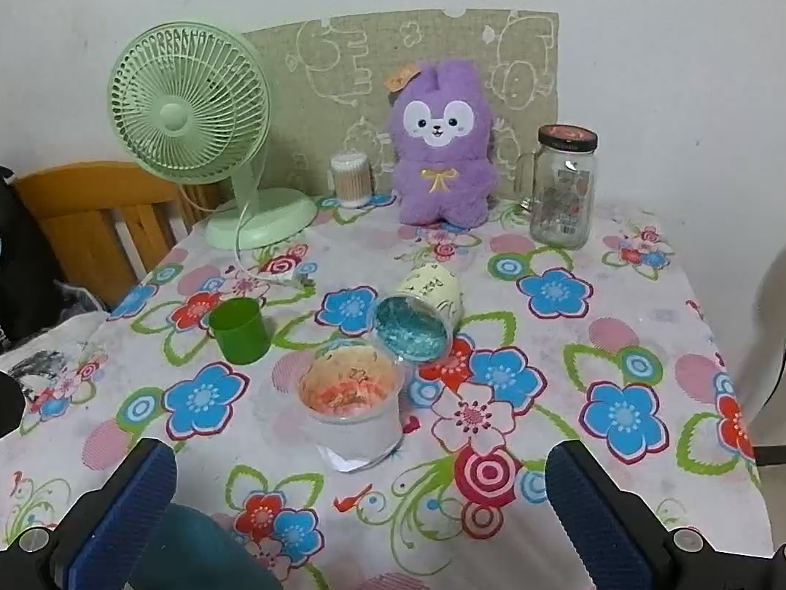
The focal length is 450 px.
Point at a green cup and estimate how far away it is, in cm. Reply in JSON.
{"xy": [235, 321], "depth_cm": 43.8}
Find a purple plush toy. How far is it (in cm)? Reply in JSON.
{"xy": [442, 118], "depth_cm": 52.5}
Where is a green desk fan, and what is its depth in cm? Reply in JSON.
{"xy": [187, 88], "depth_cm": 43.3}
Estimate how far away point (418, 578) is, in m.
0.248
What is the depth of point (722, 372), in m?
0.325
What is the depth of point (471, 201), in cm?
55.4
